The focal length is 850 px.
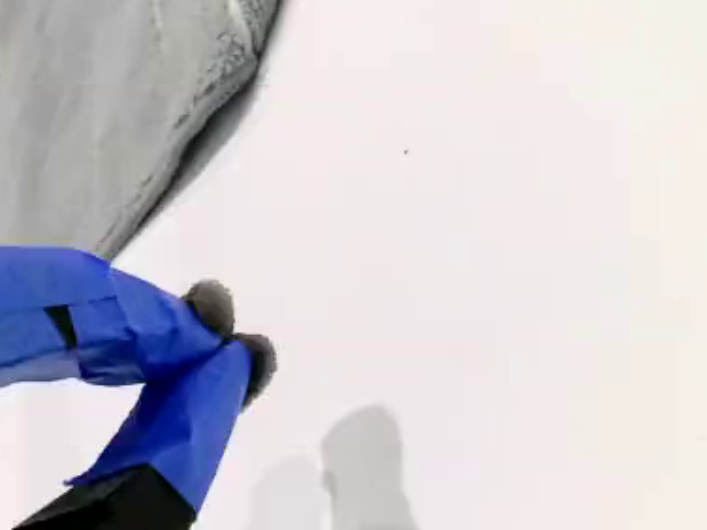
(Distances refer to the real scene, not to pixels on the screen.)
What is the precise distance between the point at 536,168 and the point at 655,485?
53mm

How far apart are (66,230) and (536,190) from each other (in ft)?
0.605

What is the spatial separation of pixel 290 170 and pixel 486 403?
3.19 inches

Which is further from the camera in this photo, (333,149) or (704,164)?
(333,149)

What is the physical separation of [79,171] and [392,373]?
170mm

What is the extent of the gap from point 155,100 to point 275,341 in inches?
4.08

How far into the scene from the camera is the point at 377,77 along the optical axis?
178mm

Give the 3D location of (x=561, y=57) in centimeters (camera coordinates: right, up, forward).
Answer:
(3.4, 3.4, 14.2)

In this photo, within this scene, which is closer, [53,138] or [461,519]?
[461,519]

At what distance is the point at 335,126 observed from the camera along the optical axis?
0.184 m

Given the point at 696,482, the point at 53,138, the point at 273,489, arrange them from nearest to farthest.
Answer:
1. the point at 696,482
2. the point at 273,489
3. the point at 53,138

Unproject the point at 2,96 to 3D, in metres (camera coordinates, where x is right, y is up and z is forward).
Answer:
(-0.158, 0.076, 0.375)

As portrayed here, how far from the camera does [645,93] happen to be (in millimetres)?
128

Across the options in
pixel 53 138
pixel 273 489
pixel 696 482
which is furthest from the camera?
pixel 53 138

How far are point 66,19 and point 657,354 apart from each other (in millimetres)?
291

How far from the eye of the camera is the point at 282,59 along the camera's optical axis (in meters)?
0.207

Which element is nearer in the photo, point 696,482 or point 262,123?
point 696,482

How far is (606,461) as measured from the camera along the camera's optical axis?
11.5cm

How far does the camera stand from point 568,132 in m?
0.136

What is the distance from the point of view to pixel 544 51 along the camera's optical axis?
14.5cm

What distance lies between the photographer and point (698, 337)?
111 millimetres

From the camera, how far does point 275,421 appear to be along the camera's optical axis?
16.9 centimetres

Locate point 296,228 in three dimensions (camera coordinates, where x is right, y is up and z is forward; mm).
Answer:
(-12, 8, 183)
